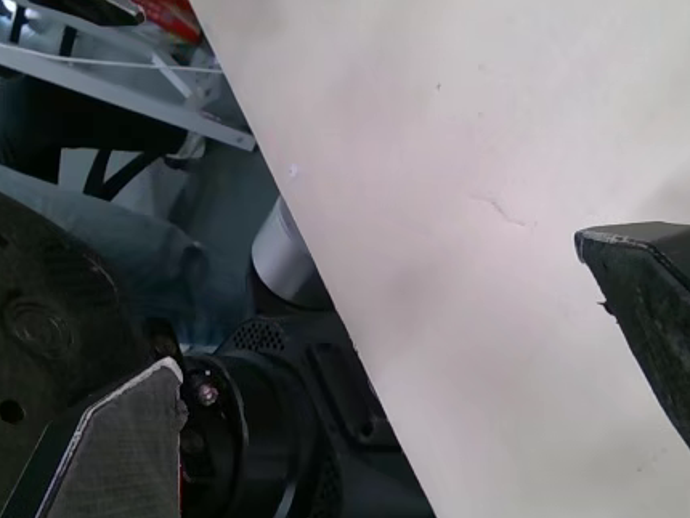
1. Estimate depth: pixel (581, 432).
It's roughly 13.0 cm from the lens.
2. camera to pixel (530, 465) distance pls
Around 13.4 cm.
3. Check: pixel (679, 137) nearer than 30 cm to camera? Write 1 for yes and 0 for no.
1
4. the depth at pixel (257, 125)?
23.6 cm from the camera.
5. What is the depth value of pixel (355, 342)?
Somewhere near 17.6 cm.
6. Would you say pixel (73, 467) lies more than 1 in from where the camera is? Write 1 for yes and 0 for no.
1
